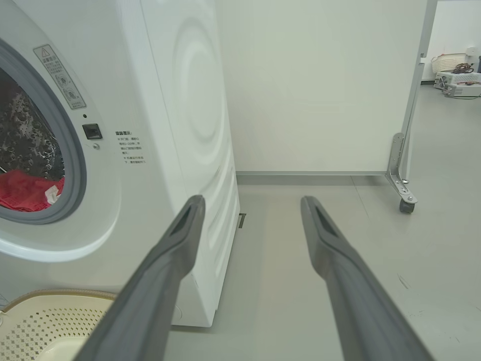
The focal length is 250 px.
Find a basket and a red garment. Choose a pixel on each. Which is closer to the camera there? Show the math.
Basket: at (445, 61), depth ≈ 266.7 cm
Red garment: at (15, 189), depth ≈ 46.0 cm
Depths: 46.0 < 266.7
Answer: red garment
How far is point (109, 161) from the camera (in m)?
0.34
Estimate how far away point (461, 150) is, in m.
1.21
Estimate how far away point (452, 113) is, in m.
1.76
